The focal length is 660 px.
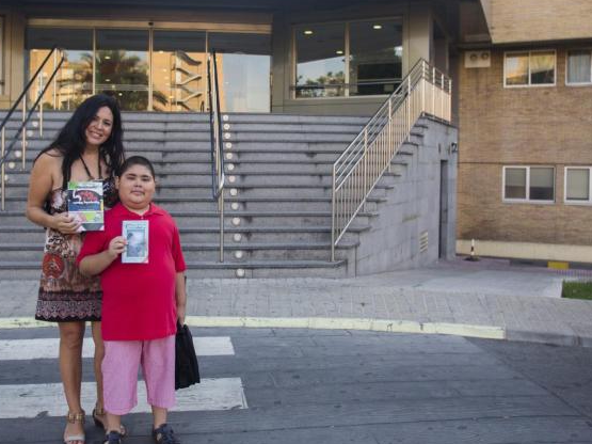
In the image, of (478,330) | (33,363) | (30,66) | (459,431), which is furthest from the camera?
(30,66)

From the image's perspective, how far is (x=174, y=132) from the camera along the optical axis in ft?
43.4

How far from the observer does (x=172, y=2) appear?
17.3 m

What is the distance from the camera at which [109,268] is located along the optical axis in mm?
3646

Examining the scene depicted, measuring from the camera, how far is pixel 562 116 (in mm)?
20098

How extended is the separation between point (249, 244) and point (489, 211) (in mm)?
12998

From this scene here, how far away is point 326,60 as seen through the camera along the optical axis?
17942mm

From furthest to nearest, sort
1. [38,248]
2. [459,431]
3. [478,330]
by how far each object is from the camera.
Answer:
1. [38,248]
2. [478,330]
3. [459,431]

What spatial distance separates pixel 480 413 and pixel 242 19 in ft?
51.5

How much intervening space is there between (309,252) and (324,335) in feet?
9.72

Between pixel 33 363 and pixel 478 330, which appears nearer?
pixel 33 363

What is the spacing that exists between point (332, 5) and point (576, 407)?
1430cm

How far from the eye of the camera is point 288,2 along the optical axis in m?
17.1

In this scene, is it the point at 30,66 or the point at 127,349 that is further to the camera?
the point at 30,66

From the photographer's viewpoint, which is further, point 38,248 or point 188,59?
point 188,59

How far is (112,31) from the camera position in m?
18.2

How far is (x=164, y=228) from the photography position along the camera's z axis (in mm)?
3766

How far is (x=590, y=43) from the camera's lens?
771 inches

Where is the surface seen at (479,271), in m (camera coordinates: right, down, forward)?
(3.47, 0.93, 12.93)

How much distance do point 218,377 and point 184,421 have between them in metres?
0.93

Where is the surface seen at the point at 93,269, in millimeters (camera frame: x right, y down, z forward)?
(-1117, 261, 3596)

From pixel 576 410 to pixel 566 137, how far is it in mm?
16802

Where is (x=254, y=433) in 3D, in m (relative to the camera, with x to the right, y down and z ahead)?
(-0.27, 1.33, 4.24)
